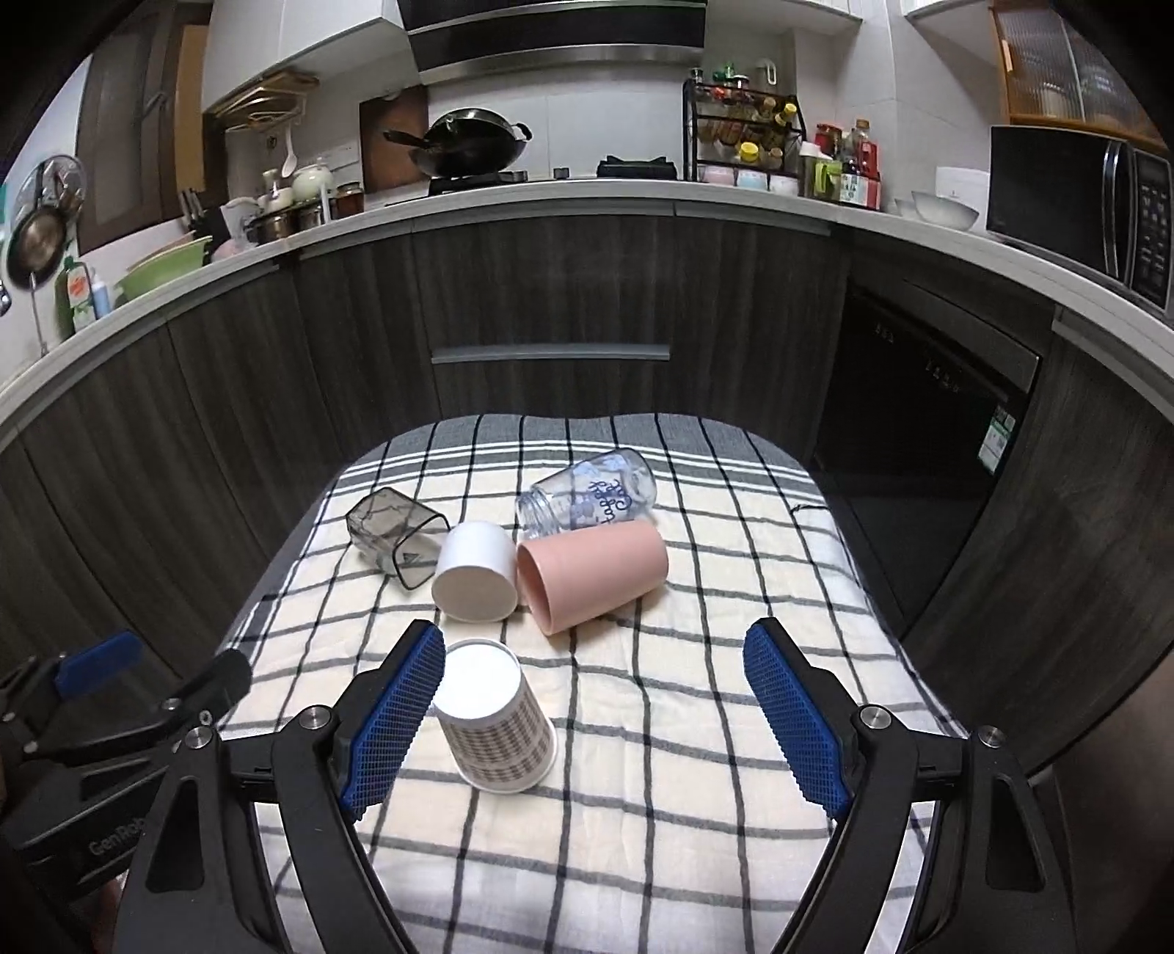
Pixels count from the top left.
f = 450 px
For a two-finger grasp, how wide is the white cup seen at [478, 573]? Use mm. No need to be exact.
62 millimeters
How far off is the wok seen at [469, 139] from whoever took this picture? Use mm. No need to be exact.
833 millimeters
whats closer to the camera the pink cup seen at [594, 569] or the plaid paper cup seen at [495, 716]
the plaid paper cup
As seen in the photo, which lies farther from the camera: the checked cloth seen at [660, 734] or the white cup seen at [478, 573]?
the white cup
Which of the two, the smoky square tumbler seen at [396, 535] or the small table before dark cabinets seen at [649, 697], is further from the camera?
the smoky square tumbler
